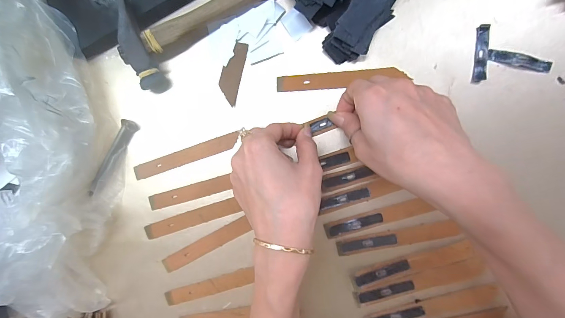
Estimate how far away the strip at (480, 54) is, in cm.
27.8
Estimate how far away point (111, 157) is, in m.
0.33
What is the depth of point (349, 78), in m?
0.30
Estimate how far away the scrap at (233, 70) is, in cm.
31.5
